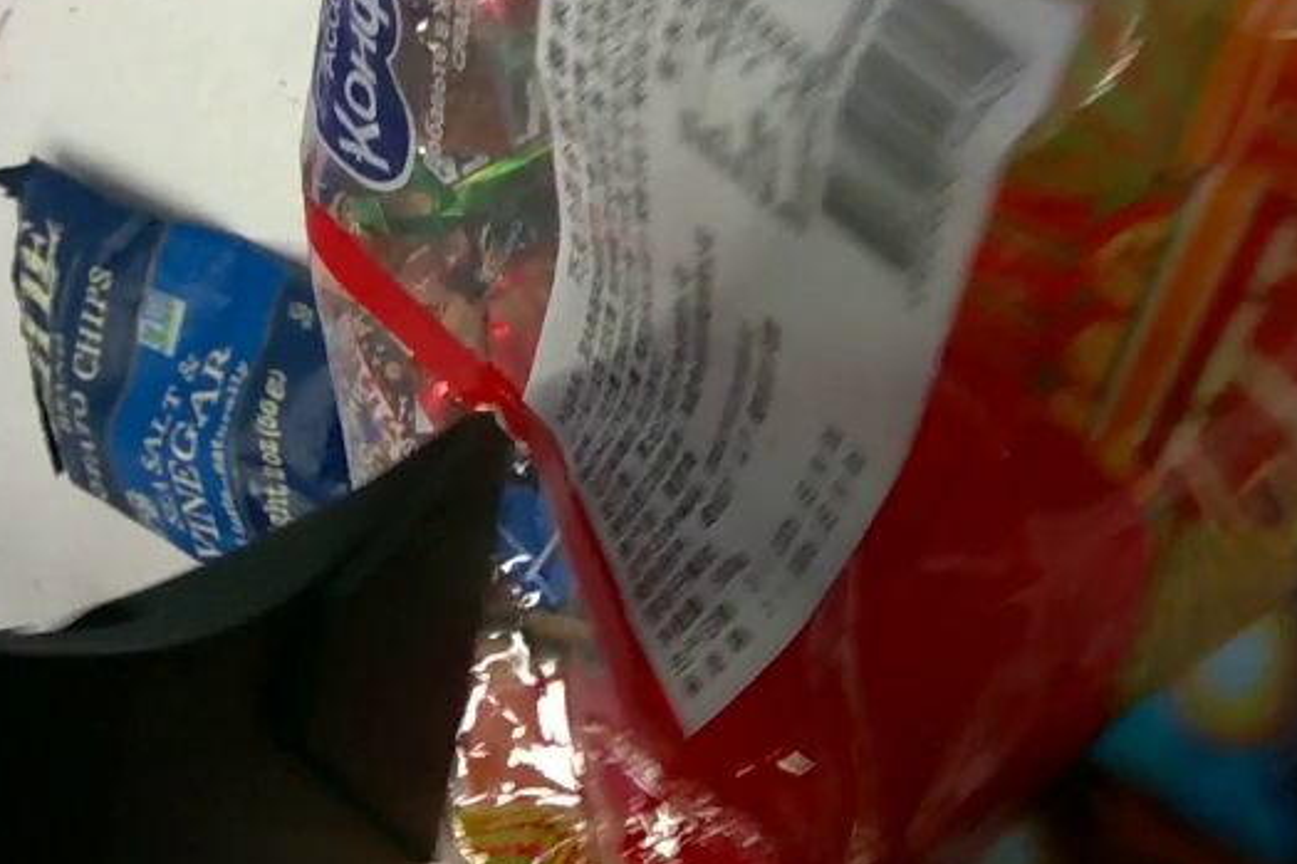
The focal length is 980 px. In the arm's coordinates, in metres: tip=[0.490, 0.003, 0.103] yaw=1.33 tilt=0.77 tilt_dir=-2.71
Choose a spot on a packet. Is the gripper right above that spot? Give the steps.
Packet: at (174, 345)
Spot straight below the gripper: (902, 274)
Gap right in the image ≈ -0.244 m
Gap up in the image ≈ -0.053 m
Image right, in the arm's axes = (cos(yaw), sin(yaw)) = (cos(1.33), sin(1.33)) = (0.238, 0.971)
Image up, in the arm's axes = (-sin(yaw), cos(yaw)) = (-0.971, 0.238)
Move = gap right × image right + gap up × image up = -0.244 × (0.238, 0.971) + (-0.053) × (-0.971, 0.238) = (-0.007, -0.250) m
Target = tip + move = (0.490, 0.003) + (-0.007, -0.250) = (0.483, -0.247) m
Length of the move = √((-0.007)² + (-0.250)²) = 0.250 m
Lined up (within 0.02 m)? 0.250 ≥ 0.02, so no
